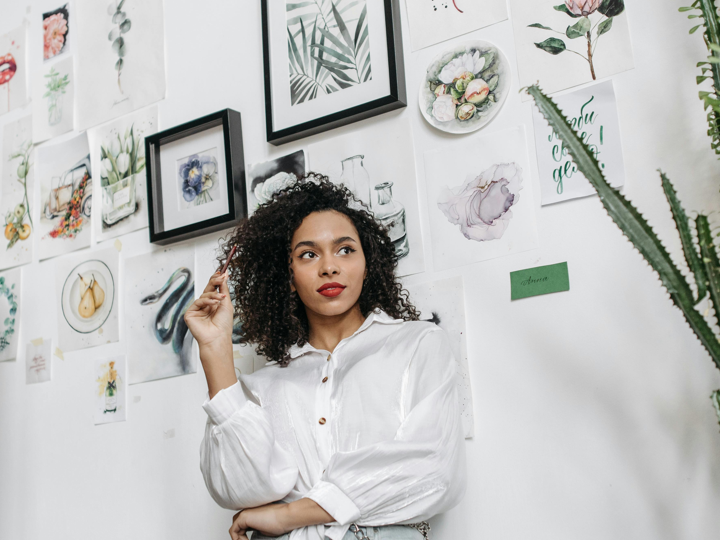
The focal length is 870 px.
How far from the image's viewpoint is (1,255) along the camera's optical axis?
2.38m

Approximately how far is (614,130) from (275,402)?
75 centimetres

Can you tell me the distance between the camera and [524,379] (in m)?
1.55

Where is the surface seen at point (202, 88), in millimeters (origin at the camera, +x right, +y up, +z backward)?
(-376, 433, -2073)

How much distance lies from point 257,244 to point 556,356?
0.59 meters

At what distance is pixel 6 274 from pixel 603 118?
164cm

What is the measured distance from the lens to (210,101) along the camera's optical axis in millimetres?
2053

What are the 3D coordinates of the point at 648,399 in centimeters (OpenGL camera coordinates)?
(47, -21, -143)

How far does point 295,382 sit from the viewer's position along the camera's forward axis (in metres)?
1.53

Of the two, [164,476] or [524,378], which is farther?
[164,476]

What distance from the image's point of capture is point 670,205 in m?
1.17

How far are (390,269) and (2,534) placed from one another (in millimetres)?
1321

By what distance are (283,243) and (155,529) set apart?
765 millimetres

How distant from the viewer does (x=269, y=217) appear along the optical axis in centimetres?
167

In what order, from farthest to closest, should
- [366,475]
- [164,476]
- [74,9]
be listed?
[74,9]
[164,476]
[366,475]

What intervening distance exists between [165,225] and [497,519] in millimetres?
1003

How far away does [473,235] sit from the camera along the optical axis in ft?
5.36

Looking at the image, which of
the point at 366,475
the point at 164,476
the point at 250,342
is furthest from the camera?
the point at 164,476

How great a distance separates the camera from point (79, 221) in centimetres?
222

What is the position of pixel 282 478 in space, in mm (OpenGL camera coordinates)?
(-125, -337, -1404)

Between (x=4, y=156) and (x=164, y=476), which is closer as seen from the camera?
(x=164, y=476)

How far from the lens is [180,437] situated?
6.38 ft

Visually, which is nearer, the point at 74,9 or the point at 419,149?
the point at 419,149
